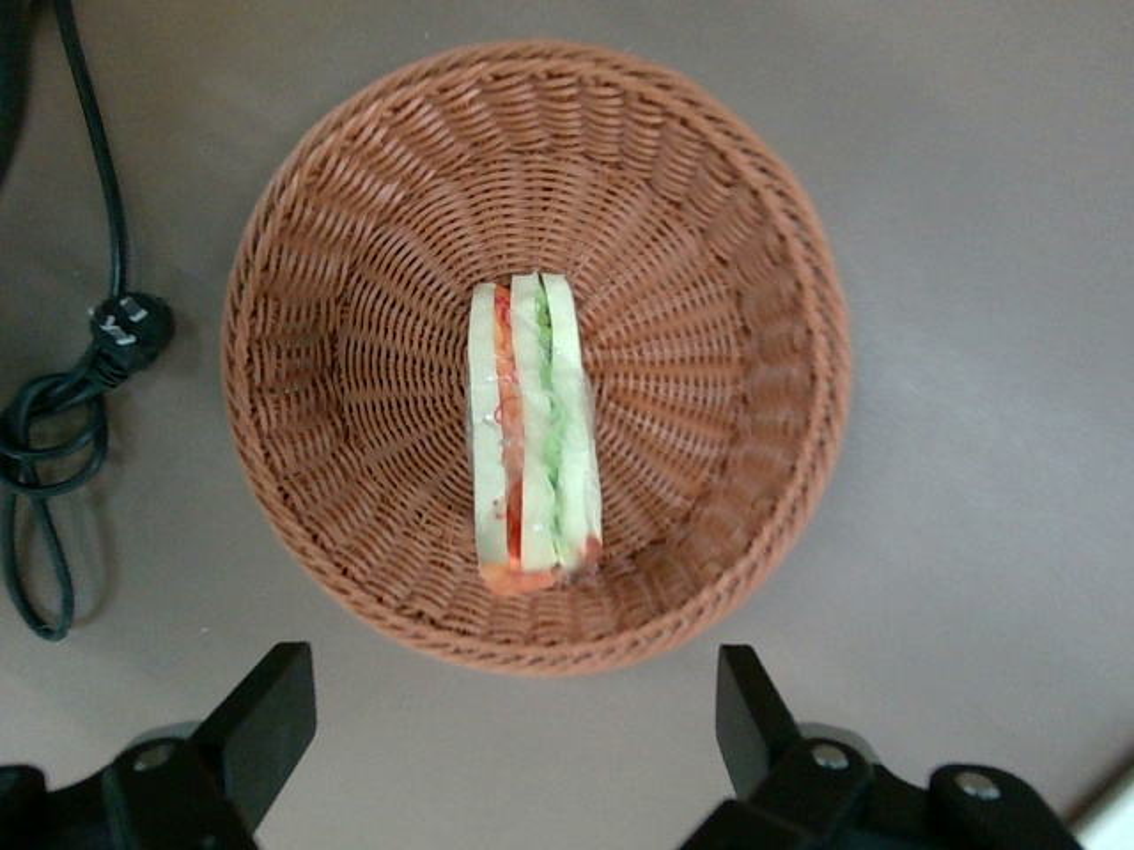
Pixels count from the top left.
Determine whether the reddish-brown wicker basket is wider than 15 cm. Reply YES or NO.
YES
